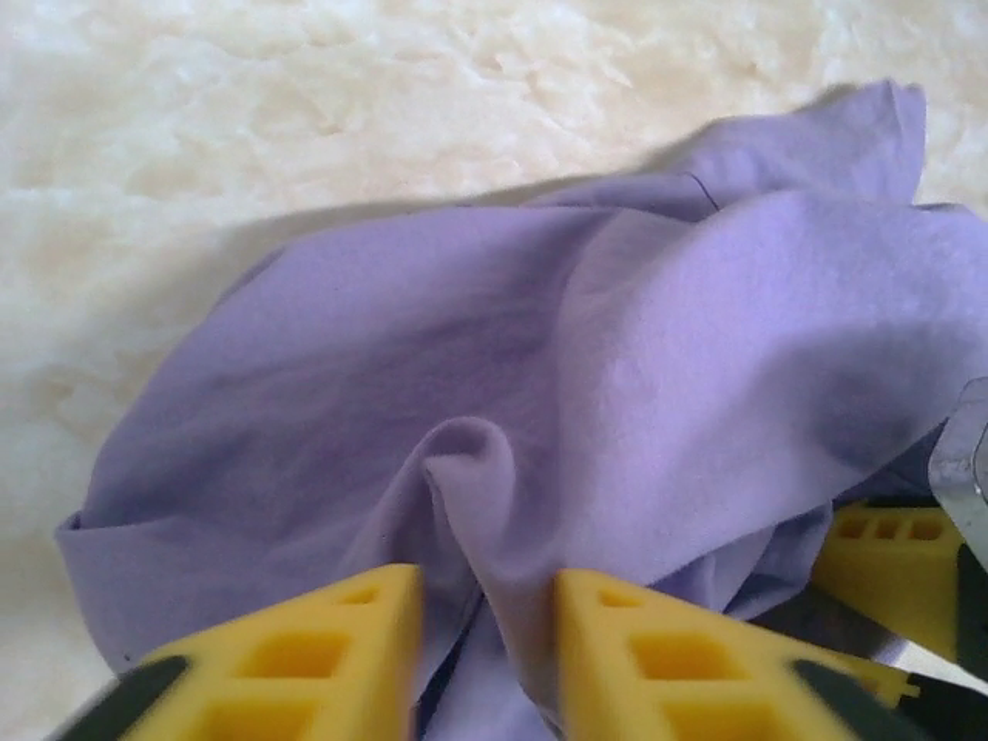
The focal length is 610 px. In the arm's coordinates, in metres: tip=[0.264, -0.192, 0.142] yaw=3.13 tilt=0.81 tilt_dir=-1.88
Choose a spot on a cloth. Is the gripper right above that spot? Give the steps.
Cloth: pixel (633, 377)
Where the gripper would land: (487, 597)
Gap right in the picture ≈ 0.038 m
Gap up in the picture ≈ 0.044 m
Picture right, in the arm's axes = (cos(yaw), sin(yaw)) = (cos(3.13), sin(3.13)) = (-1.000, 0.012)
Picture up, in the arm's axes = (-sin(yaw), cos(yaw)) = (-0.012, -1.000)
Move = gap right · picture right + gap up · picture up = 0.038 · (-1.000, 0.012) + 0.044 · (-0.012, -1.000) = (-0.039, -0.044) m
Target = tip + move = (0.264, -0.192) + (-0.039, -0.044) = (0.225, -0.236) m
Distance to move = √((-0.039)² + (-0.044)²) = 0.059 m
Lined up (within 0.02 m)? 0.059 ≥ 0.02, so no
